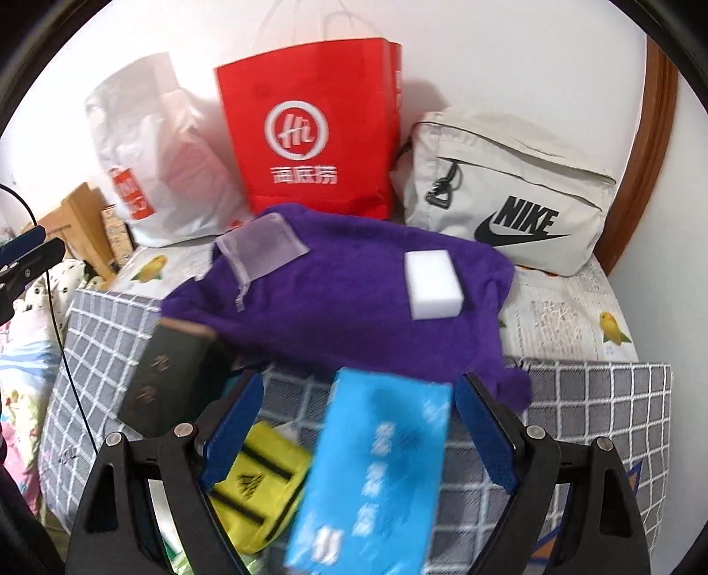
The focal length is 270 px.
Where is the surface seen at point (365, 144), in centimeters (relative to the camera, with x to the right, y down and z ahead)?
(0.7, -18.9, 29.1)

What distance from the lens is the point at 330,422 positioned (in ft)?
0.57

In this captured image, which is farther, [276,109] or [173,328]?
[276,109]

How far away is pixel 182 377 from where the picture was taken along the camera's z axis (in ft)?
0.62

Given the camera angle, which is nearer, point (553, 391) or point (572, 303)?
point (553, 391)

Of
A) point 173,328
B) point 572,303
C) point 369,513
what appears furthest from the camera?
point 572,303

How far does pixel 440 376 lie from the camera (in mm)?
244

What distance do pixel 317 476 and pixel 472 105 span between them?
517 millimetres

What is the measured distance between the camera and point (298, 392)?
0.800 feet

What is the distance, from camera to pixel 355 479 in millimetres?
146

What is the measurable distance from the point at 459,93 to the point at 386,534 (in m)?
0.54

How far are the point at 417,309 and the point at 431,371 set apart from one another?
66 mm

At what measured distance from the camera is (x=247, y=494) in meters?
0.16

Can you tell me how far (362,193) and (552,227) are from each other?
10.37 inches

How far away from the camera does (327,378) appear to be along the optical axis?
0.801ft

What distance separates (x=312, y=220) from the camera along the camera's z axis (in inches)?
14.54

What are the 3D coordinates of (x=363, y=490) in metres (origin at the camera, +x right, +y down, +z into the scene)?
(0.002, 0.118, 0.140)

